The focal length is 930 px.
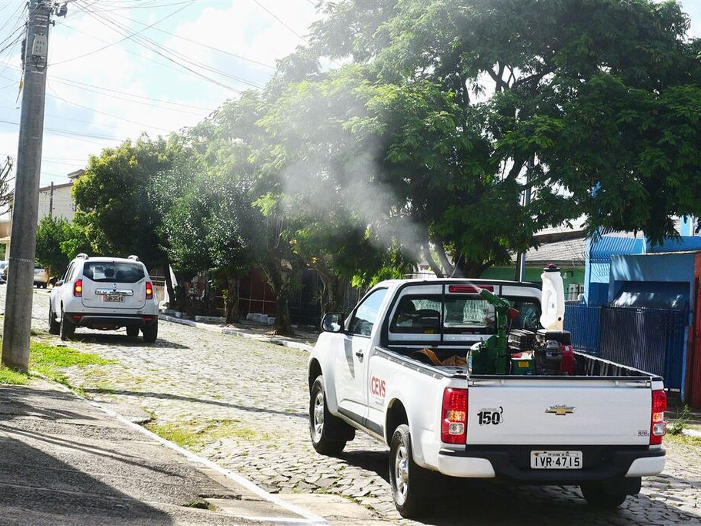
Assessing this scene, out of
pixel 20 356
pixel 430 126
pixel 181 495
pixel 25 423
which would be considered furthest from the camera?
pixel 430 126

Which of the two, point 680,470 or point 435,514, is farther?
point 680,470

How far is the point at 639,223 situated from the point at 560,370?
10044mm

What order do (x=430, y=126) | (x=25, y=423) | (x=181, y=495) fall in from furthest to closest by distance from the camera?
1. (x=430, y=126)
2. (x=25, y=423)
3. (x=181, y=495)

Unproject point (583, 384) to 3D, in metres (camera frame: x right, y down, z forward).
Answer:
(1.60, 0.84, 6.44)

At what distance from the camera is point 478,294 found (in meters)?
8.44

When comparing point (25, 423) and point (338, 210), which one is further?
point (338, 210)

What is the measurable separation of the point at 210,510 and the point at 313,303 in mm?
28759

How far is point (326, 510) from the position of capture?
22.6ft

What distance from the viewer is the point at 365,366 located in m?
8.20

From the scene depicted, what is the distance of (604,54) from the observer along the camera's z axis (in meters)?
18.1

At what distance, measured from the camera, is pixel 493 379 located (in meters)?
6.27

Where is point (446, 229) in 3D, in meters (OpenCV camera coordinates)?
(1.79, -0.62, 17.39)

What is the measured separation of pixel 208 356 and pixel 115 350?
6.29 feet

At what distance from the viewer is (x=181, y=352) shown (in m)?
19.5

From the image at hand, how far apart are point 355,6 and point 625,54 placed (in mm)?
6464

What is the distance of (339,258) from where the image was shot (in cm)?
2165

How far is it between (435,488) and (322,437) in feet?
8.65

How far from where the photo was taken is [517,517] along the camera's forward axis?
22.9 ft

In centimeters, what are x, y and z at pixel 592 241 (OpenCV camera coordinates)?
(575, -51, 2231)

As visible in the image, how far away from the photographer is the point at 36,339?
2000cm

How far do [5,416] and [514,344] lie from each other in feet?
16.4

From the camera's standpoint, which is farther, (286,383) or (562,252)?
(562,252)
